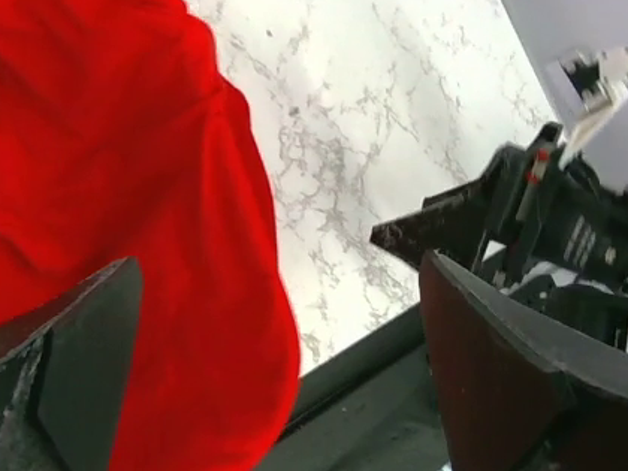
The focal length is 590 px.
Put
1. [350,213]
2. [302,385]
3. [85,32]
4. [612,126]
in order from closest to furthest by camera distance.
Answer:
[85,32], [302,385], [350,213], [612,126]

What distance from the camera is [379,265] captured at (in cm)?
59.5

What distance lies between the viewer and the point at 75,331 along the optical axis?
3.97 inches

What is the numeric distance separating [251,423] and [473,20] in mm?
575

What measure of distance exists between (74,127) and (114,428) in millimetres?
327

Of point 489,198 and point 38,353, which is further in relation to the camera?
point 489,198

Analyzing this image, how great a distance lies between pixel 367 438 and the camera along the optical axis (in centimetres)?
55.7

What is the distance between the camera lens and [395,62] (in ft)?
2.116

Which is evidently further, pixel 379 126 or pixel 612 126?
pixel 612 126

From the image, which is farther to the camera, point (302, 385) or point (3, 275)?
point (302, 385)

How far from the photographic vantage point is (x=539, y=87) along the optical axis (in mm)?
748

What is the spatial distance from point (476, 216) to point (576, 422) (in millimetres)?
300

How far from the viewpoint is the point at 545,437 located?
82 millimetres

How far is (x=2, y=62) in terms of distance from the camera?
37.9cm

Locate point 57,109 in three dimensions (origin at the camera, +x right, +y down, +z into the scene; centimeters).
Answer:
(-17.8, -8.7, 39.2)

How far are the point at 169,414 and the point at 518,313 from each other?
288mm

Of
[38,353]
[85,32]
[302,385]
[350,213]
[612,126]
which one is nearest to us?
[38,353]

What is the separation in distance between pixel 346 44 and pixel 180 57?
1.011ft

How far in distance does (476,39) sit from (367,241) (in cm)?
30.8

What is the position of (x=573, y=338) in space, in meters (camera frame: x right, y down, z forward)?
(0.041, 0.016, 0.095)

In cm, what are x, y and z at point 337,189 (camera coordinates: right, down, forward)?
(2.3, -4.7, 58.5)

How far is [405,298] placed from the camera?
0.603 m

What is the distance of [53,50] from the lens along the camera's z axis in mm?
358
